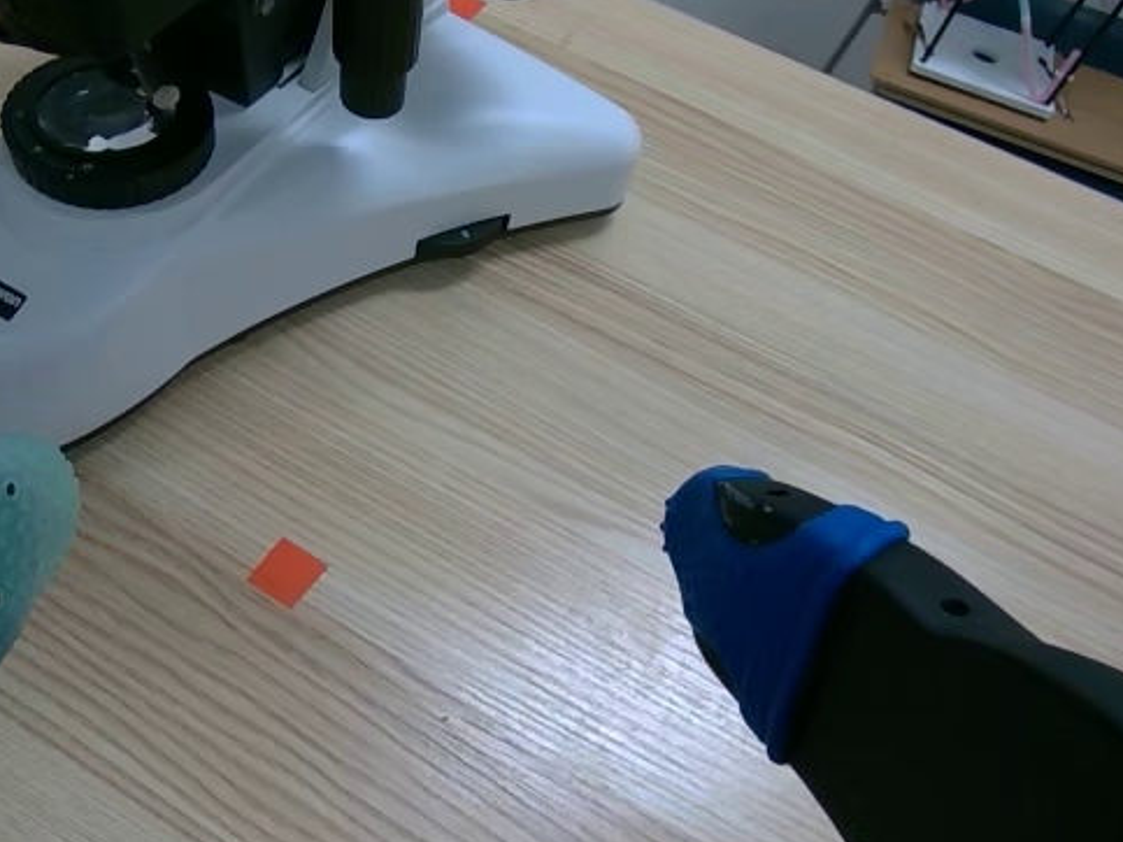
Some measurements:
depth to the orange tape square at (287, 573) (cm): 30.3
